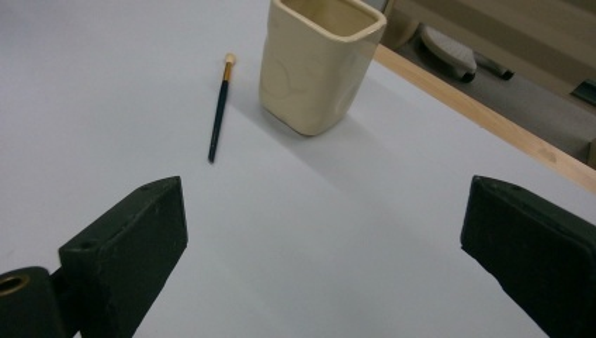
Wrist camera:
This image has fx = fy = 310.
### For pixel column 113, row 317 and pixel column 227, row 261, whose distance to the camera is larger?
pixel column 227, row 261

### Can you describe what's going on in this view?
A gripper with two dark jaws is poised over a pale tabletop. A squarish container and a slim brush-like stick rest on the table, and past the table's edge there is a floor with what looks like part of a chair base.

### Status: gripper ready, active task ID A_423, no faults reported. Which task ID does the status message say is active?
A_423

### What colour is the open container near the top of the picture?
It is cream.

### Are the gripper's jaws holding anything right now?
No, nothing.

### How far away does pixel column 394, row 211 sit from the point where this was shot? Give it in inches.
~10.6 in

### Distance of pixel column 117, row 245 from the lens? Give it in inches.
~2.4 in

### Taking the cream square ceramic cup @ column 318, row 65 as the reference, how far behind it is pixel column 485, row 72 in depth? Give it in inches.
~63.6 in

